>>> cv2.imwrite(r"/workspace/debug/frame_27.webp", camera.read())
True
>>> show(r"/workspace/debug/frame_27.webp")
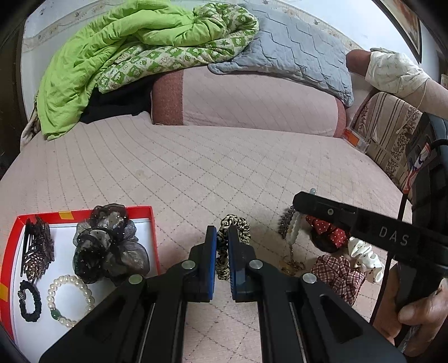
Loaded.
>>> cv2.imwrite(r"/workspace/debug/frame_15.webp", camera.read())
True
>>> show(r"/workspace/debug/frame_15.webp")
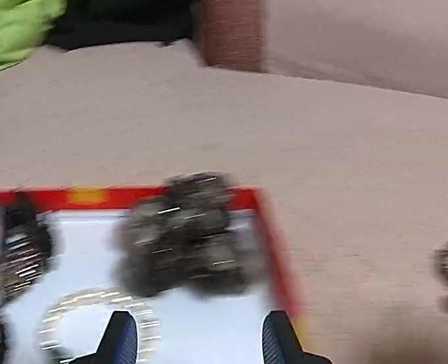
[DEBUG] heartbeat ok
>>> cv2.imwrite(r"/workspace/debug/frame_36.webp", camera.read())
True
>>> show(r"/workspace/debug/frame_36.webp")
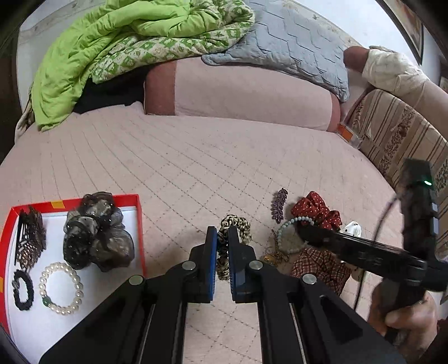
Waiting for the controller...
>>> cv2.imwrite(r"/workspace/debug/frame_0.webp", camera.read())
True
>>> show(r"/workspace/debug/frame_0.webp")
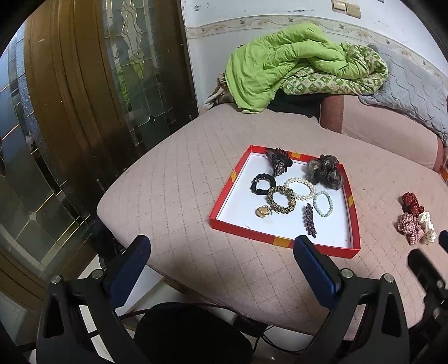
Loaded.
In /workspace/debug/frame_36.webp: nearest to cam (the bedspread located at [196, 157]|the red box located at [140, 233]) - The red box
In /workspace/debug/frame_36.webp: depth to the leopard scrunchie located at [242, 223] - 146 mm
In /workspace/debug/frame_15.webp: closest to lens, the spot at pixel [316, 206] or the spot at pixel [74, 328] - The spot at pixel [74, 328]
